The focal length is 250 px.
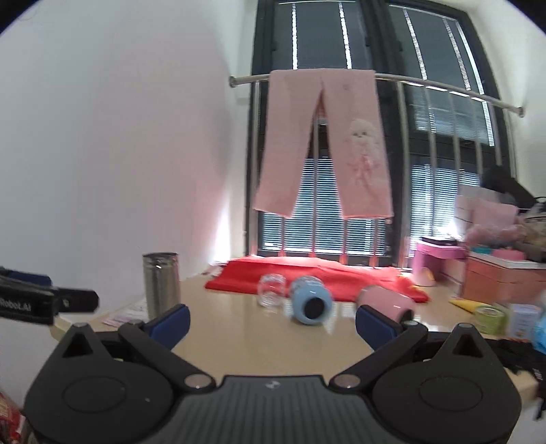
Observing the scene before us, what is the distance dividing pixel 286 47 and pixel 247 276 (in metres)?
1.252

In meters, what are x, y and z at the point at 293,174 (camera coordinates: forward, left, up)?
(0.962, -0.074, 0.279)

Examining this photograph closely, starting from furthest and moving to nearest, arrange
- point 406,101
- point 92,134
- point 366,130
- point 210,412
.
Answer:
point 406,101
point 366,130
point 92,134
point 210,412

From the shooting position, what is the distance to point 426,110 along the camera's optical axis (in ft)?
3.020

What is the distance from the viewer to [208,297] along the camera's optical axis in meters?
0.639

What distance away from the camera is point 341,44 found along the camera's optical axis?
3.406 feet

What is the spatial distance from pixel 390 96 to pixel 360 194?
22.38 inches

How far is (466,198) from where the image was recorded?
76.5 centimetres

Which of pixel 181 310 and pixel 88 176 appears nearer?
pixel 181 310

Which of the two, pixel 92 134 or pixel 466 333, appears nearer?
pixel 466 333

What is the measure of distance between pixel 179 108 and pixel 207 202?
15.29 inches

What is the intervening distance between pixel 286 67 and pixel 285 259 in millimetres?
1023

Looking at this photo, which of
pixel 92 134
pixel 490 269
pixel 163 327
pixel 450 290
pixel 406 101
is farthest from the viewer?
pixel 406 101

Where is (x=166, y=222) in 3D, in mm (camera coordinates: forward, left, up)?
(707, 324, 71)

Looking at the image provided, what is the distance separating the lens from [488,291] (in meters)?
0.462

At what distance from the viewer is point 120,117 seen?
17.97 inches

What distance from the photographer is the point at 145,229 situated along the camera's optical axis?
61.6 centimetres

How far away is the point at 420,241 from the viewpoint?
35.74 inches

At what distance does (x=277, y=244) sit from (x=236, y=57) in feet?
3.321

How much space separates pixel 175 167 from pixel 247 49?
0.947m

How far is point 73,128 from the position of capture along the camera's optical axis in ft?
1.097

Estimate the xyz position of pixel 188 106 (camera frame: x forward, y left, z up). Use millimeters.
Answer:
(737, 292, 474)
